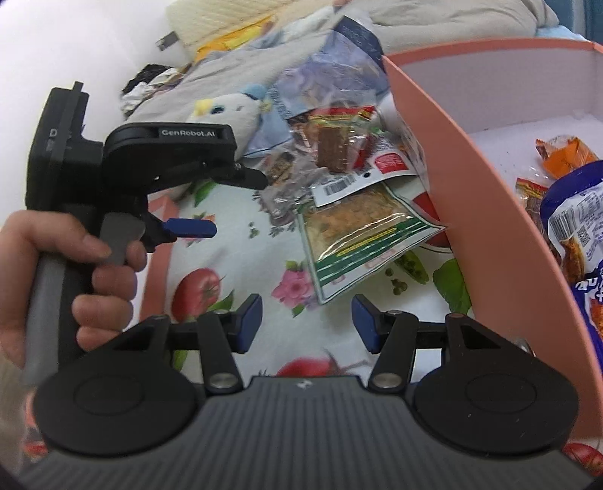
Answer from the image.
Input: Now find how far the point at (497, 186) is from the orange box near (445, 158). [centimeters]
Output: Roughly 7.0 centimeters in a straight line.
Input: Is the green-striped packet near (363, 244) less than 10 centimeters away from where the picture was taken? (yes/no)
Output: No.
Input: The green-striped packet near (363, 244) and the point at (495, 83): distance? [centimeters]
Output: Roughly 24.1 centimeters in a straight line.
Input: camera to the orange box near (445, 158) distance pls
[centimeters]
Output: Roughly 15.4 centimeters.
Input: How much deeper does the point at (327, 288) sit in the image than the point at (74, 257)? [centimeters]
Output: The point at (327, 288) is 8.1 centimeters farther back.
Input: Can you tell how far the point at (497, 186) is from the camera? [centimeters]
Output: Close to 9.0 centimeters.
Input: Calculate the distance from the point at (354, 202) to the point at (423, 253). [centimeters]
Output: Around 8.0 centimeters, point to point.
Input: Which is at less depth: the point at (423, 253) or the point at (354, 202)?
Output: The point at (423, 253), it seems.
